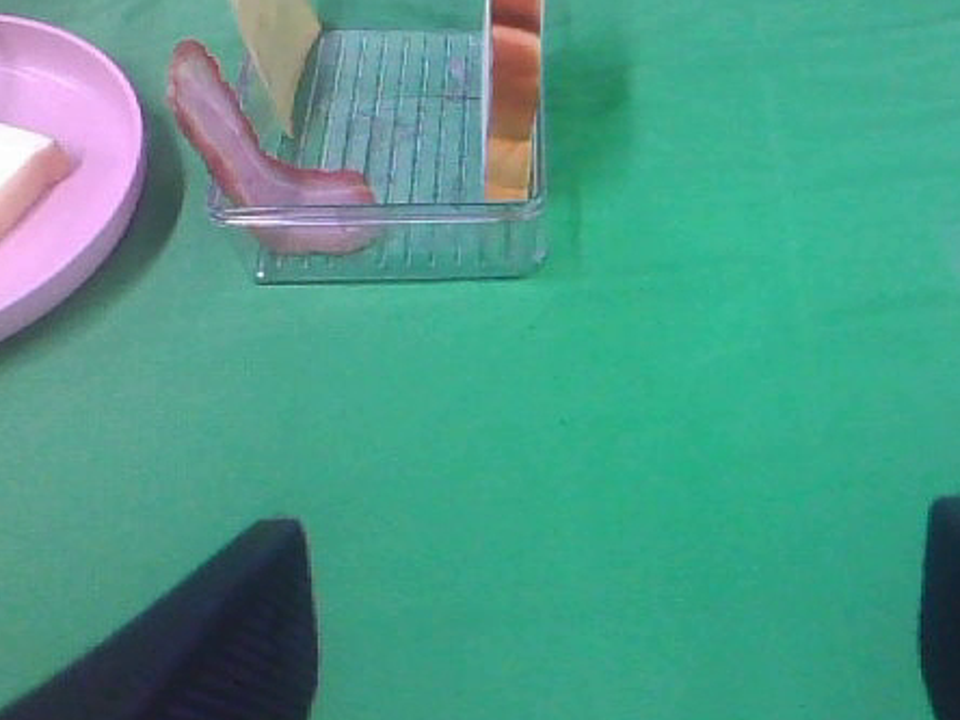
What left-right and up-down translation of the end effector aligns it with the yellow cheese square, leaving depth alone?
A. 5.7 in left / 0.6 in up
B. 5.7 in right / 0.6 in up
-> A.
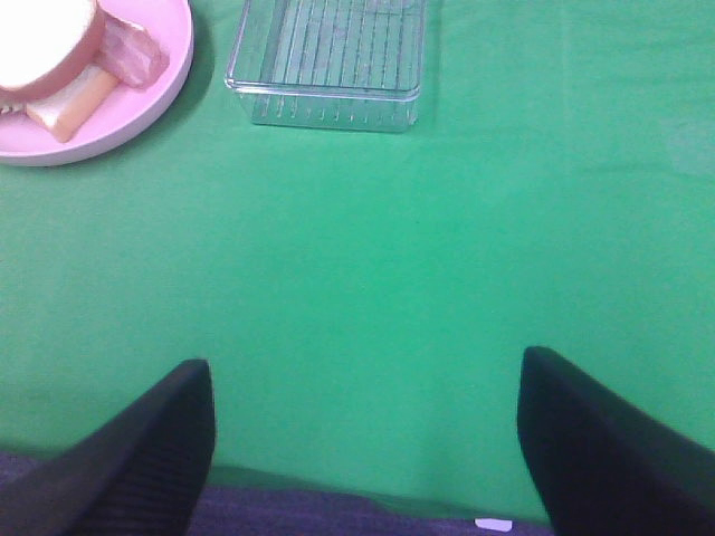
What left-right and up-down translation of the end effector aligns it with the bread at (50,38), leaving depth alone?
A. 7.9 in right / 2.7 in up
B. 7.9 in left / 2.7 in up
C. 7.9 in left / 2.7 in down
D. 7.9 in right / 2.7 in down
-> B.
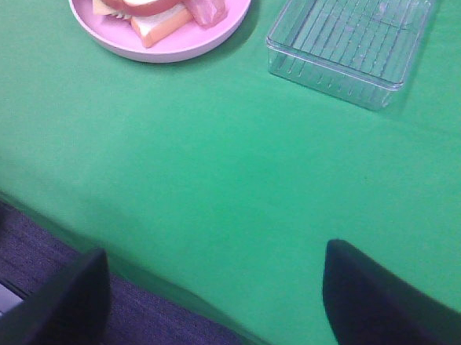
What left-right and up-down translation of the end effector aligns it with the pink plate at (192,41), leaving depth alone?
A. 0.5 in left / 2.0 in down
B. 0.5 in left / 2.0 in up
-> B.
